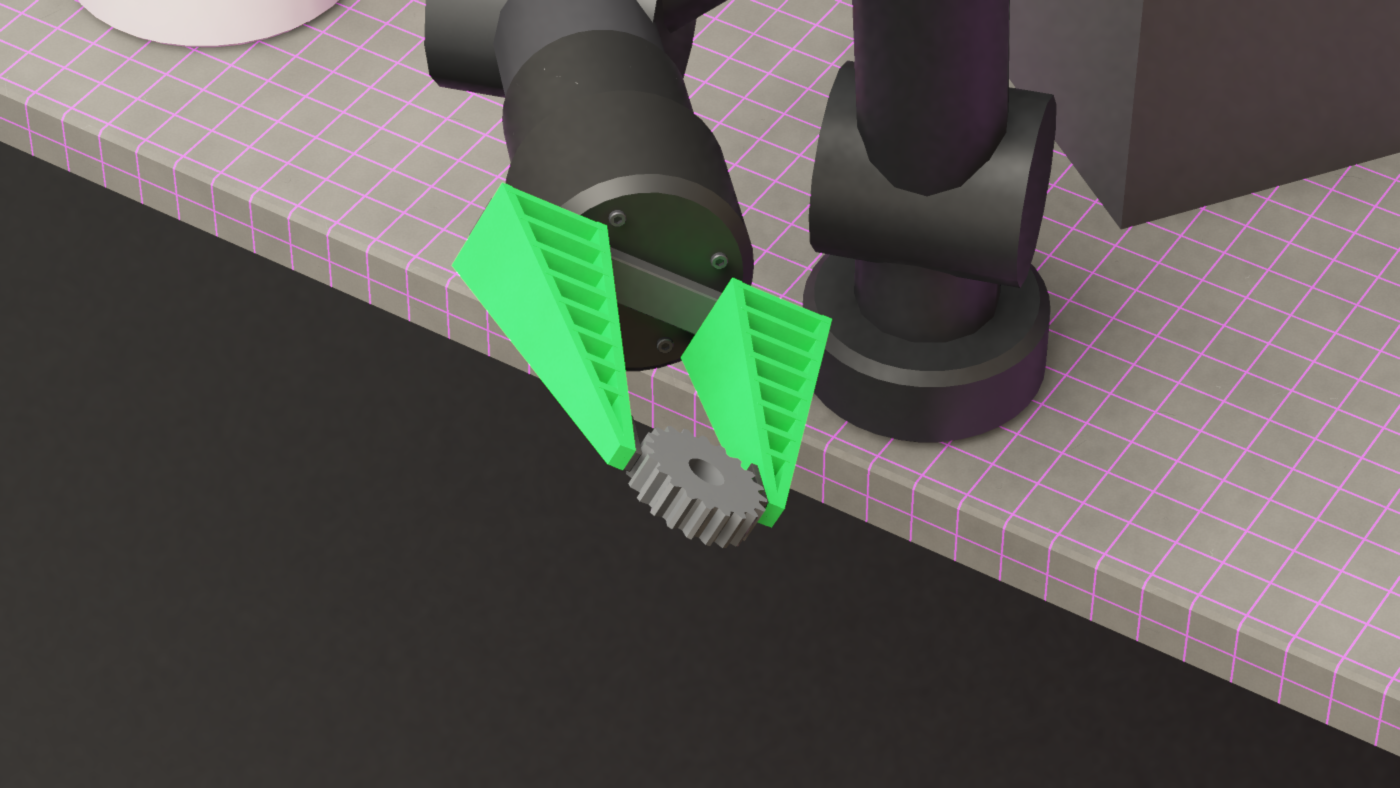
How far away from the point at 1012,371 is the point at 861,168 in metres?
0.10

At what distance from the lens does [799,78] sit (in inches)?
62.53

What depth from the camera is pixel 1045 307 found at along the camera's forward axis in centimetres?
144.1

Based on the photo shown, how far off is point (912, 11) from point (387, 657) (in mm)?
1302

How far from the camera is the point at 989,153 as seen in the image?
1.36m

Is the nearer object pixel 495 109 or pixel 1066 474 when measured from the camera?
pixel 1066 474

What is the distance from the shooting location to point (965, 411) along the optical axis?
1.42 m

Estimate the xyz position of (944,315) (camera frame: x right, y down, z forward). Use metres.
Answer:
(0.087, -0.028, 1.415)

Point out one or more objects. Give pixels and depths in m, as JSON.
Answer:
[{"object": "gear", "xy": [697, 487], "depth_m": 1.055}]

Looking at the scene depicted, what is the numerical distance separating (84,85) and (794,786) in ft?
3.25

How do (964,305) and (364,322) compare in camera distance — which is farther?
(364,322)

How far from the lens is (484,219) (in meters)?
1.12

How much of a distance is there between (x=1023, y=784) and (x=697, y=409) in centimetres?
104.0

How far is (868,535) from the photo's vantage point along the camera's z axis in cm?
261.1

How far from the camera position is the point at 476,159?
1.55 metres

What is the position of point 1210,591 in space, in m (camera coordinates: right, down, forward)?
(0.177, 0.068, 1.383)

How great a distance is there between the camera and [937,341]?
1424 mm

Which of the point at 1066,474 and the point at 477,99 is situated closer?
the point at 1066,474
